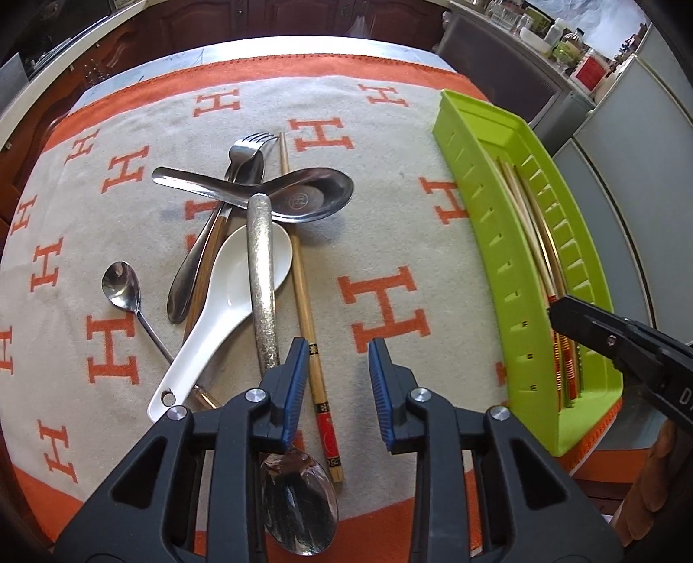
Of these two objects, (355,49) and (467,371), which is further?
(355,49)

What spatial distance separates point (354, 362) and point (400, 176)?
141mm

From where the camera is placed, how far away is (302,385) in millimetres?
99

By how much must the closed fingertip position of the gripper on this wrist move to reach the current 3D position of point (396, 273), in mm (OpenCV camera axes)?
(36, -34, 32)

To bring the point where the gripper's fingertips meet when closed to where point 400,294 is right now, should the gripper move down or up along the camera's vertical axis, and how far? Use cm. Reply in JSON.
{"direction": "up", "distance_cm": 2.1}

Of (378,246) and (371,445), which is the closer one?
(371,445)

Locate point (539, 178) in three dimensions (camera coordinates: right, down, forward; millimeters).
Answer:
(208, -97, 205)

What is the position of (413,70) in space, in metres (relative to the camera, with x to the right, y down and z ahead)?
(0.106, -0.288, 0.290)

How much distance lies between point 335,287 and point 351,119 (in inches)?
6.34

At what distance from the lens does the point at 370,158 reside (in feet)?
0.646

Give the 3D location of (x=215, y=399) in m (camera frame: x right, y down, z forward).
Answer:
(-0.065, 0.067, 0.118)

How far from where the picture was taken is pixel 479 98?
298 millimetres

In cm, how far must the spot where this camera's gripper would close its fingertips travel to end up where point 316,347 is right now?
1.3

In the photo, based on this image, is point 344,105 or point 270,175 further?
point 344,105

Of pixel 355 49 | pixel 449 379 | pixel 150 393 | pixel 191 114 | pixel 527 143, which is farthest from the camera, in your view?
pixel 355 49

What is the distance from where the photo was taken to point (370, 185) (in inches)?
7.30

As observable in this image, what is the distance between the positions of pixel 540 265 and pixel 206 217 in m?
0.256

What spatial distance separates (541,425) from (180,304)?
0.724ft

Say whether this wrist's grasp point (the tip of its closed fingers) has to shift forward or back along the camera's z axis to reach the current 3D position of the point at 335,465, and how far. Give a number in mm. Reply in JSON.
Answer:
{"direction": "back", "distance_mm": 21}

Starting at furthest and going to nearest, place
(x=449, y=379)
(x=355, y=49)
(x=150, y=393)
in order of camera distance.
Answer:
(x=355, y=49)
(x=449, y=379)
(x=150, y=393)

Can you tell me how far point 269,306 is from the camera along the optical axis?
0.133 m

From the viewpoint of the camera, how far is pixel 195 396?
11.5 cm

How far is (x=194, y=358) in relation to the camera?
0.104m

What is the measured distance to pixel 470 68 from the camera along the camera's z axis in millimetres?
625

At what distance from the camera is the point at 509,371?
0.471 ft

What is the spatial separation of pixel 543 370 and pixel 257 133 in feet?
0.833
